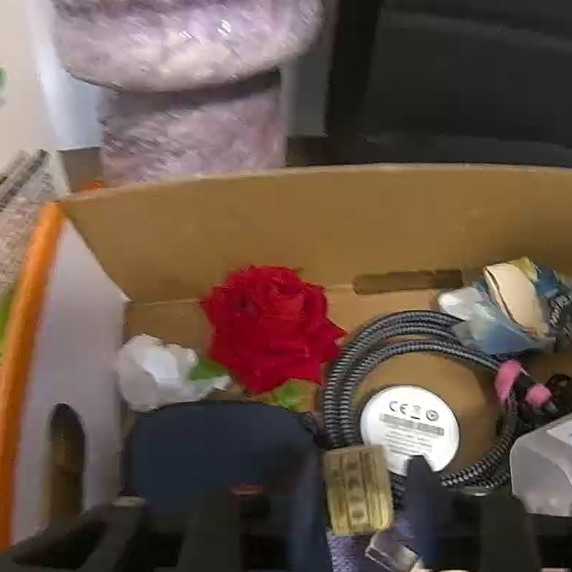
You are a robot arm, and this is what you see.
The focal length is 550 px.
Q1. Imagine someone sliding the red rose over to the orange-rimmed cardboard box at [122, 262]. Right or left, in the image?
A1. left

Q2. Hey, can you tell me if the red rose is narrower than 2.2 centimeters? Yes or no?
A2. No

